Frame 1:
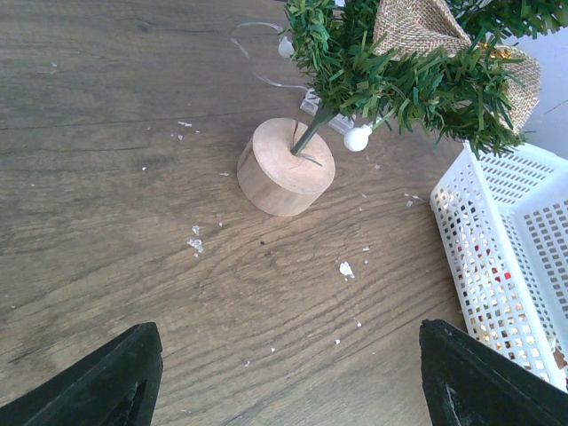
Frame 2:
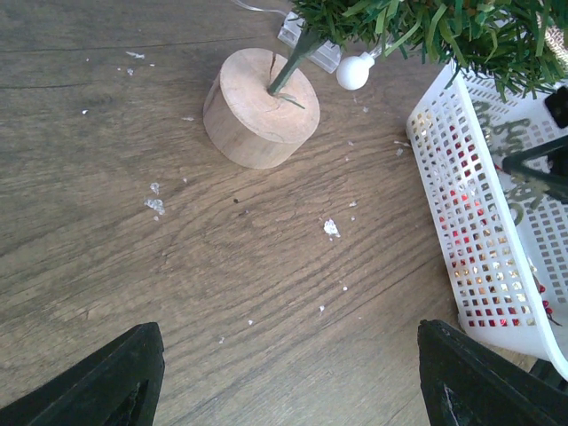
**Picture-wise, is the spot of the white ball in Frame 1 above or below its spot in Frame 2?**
Below

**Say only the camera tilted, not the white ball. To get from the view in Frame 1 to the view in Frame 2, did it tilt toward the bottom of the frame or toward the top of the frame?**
Toward the bottom of the frame

